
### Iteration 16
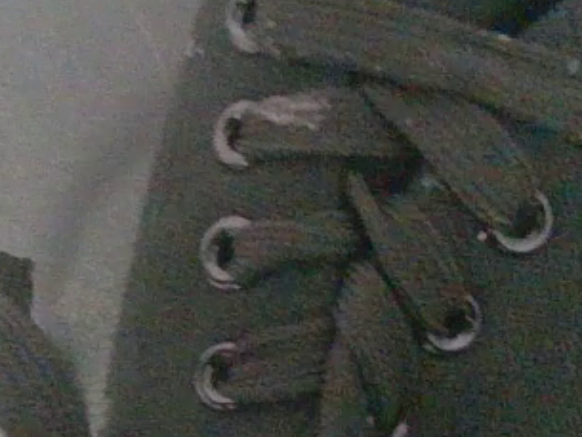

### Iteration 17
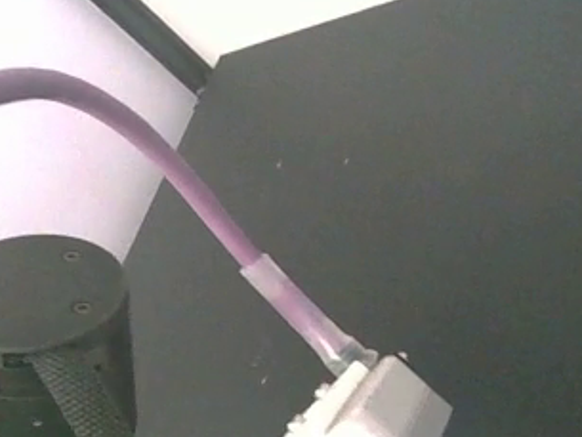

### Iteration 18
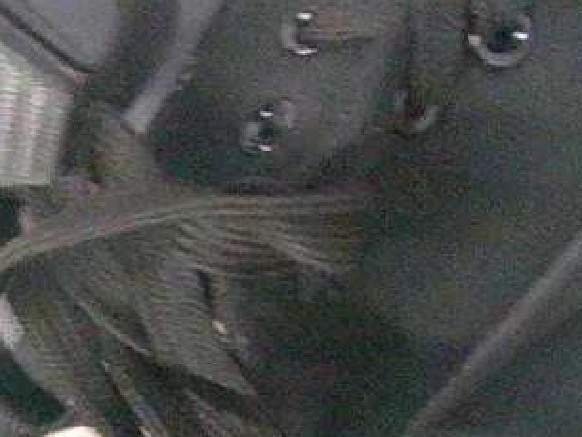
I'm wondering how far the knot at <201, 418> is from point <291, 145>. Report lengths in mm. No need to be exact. 40
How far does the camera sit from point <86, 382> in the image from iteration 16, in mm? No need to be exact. 157
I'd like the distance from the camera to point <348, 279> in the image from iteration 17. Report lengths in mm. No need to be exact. 578
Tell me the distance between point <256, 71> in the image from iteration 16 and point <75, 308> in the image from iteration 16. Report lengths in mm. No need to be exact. 75
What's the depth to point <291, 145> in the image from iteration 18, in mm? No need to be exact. 108
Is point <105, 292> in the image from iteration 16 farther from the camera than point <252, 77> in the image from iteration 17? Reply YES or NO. NO
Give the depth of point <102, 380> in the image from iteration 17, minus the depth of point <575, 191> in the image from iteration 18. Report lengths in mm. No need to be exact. 90
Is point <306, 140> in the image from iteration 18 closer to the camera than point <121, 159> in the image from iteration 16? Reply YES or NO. YES
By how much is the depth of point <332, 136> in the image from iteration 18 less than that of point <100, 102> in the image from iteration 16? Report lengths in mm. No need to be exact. 56
